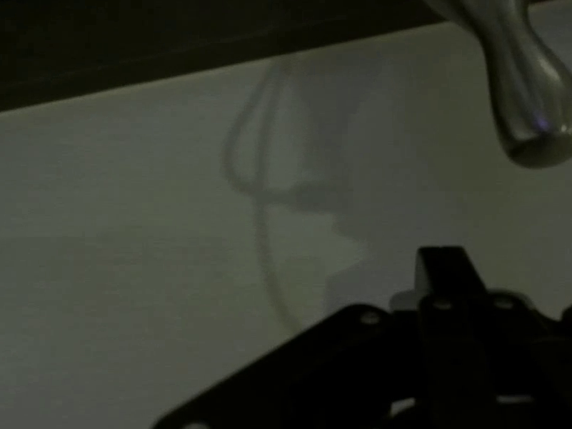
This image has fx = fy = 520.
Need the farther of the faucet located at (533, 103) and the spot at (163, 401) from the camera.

The spot at (163, 401)

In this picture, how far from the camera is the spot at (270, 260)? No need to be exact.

299 mm

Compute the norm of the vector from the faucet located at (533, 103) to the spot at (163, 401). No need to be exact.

245 mm

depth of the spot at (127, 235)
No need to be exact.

316 mm

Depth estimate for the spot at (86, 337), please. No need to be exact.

308 mm

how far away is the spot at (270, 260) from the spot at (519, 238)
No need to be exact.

139 mm

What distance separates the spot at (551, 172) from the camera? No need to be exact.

277 mm

